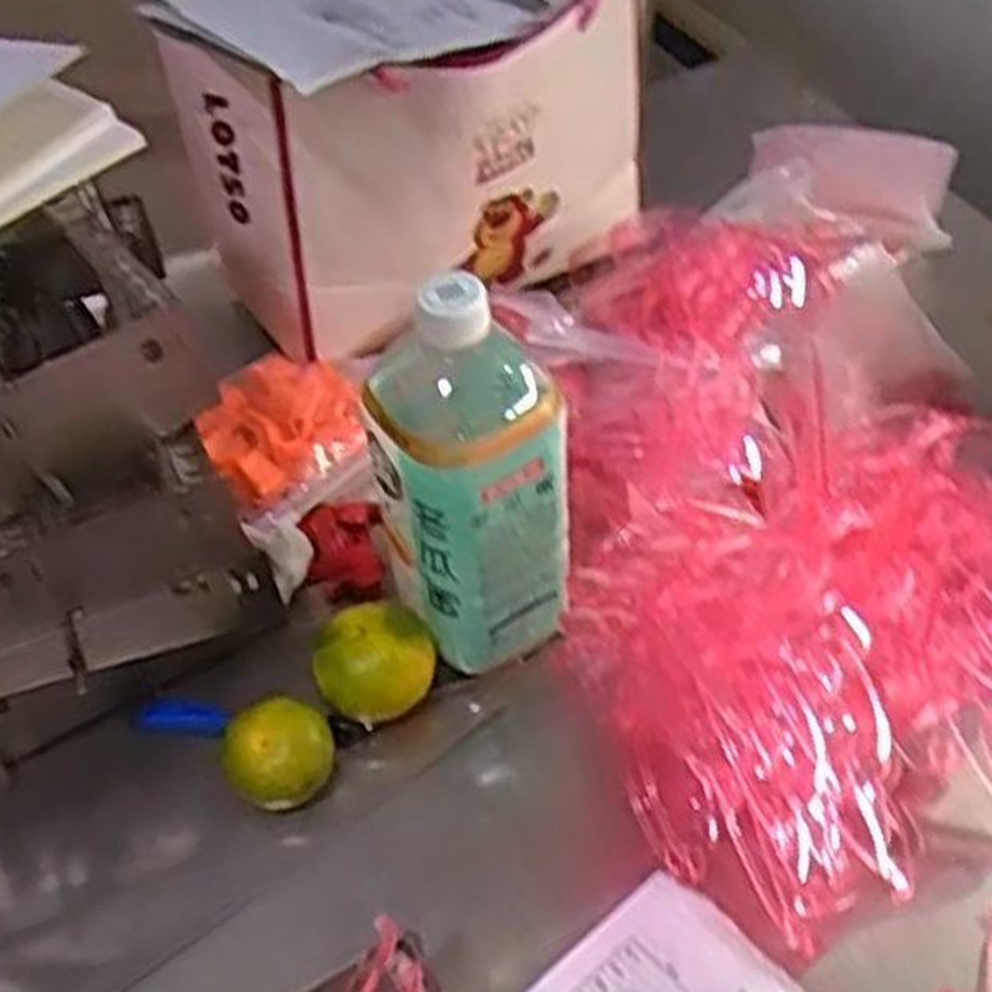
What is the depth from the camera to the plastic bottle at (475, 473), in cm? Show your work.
Opposite edges: (442, 273), (504, 665)
True span across the view ≈ 19.0 cm
Span in the image = √((504 − 442)² + (665 − 273)²) = 397 px
Focal length ≈ 1240 px
Depth = focal length × true span / span in the image = 1240 × 19.0 / 397 = 59.3 cm
